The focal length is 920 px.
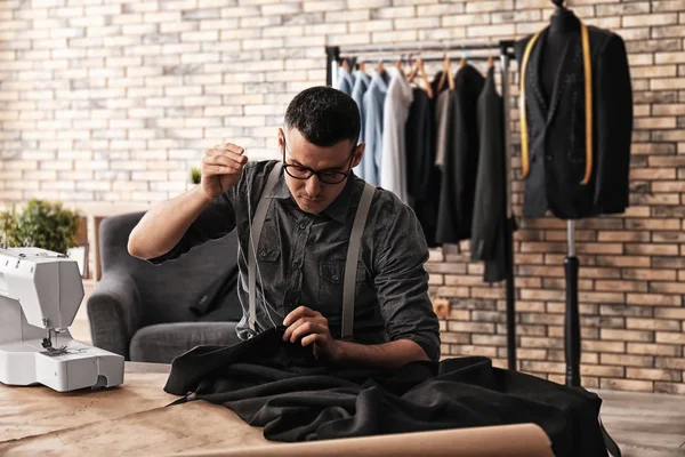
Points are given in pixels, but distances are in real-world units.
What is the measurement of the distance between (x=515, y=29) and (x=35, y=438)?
13.2 ft

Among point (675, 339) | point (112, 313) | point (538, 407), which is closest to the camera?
point (538, 407)

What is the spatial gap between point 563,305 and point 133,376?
134 inches

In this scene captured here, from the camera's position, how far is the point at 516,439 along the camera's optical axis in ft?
3.69

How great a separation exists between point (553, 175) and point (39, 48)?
3.53 metres

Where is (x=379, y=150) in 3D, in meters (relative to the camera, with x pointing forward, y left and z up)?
(4.72, -0.19, 0.40)

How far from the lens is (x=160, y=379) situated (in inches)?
81.6

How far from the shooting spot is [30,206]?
4398 millimetres

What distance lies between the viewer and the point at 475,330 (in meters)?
5.27

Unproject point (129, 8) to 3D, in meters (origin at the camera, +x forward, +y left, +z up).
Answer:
(5.78, 1.33, 1.38)

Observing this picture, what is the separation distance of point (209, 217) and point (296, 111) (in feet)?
1.28

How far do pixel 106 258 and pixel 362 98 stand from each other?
4.98ft

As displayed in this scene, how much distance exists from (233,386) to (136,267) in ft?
9.12

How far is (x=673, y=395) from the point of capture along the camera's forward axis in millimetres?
4871

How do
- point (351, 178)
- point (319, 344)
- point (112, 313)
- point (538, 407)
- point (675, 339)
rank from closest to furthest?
1. point (538, 407)
2. point (319, 344)
3. point (351, 178)
4. point (112, 313)
5. point (675, 339)

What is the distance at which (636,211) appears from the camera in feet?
16.1

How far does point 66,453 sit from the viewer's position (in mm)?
1534

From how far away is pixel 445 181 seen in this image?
4.66 meters

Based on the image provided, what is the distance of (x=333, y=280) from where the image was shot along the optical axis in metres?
2.26

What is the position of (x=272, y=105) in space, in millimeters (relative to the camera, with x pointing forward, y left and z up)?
(5559, 423, 739)

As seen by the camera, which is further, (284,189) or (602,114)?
(602,114)

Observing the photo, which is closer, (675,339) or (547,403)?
(547,403)

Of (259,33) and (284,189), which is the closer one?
(284,189)
